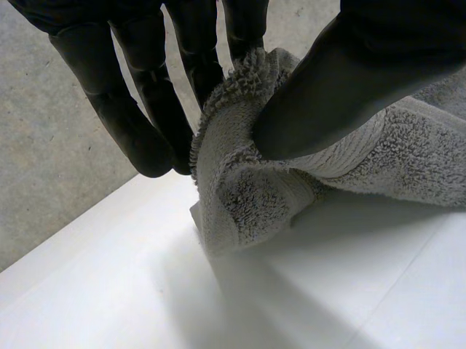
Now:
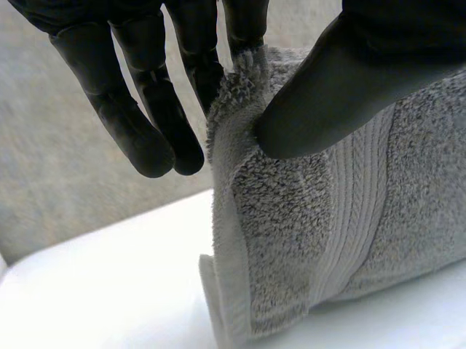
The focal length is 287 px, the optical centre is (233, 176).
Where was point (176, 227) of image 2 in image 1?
[118, 215]
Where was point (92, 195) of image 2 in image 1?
[19, 210]
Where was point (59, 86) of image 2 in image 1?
out of view
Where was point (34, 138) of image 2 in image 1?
out of view
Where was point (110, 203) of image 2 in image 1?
[44, 211]
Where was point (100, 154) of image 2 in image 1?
[9, 162]
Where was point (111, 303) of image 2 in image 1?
[48, 325]
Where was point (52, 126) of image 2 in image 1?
out of view
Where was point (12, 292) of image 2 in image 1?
out of view
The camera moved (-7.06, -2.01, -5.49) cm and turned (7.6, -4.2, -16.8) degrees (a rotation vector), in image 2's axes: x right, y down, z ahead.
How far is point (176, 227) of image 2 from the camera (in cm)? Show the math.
In image 1: (118, 215)
Lens distortion: small
Without the rotation = (118, 215) rotated by (-7.6, 4.2, 16.8) degrees = (128, 220)
Disparity in x = 128 - 176 = -48 px
Pixels from centre = 128 - 233 = -105 px
Depth = (focal length * move right - pixels from centre * move ahead) / disparity = (287 * (-7.06) - (-105) * (-5.49)) / (-48) = (-2026.22 - 576.45) / (-48) = -2602.67 / (-48) = 54.2 cm
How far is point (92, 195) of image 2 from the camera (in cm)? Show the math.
In image 1: (19, 210)
Lens distortion: small
Without the rotation = (19, 210) rotated by (-7.6, 4.2, 16.8) degrees = (42, 188)
Disparity in x = 42 - 92 = -50 px
Pixels from centre = 42 - 233 = -191 px
Depth = (focal length * move right - pixels from centre * move ahead) / disparity = (287 * (-7.06) - (-191) * (-5.49)) / (-50) = (-2026.22 - 1048.59) / (-50) = -3074.81 / (-50) = 61.5 cm
